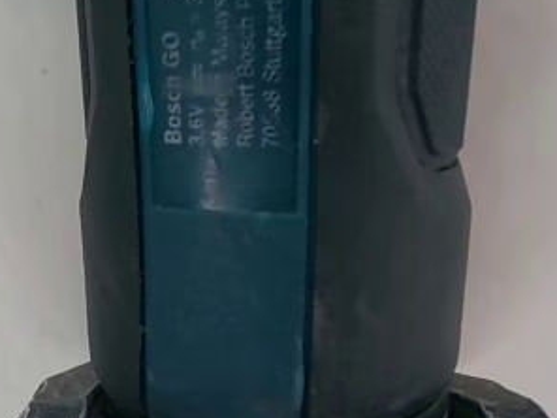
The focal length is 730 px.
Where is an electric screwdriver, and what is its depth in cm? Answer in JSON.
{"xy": [275, 2], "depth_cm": 5.9}
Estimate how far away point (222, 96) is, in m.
0.061
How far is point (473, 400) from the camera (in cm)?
8.0
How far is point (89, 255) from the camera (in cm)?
7.4
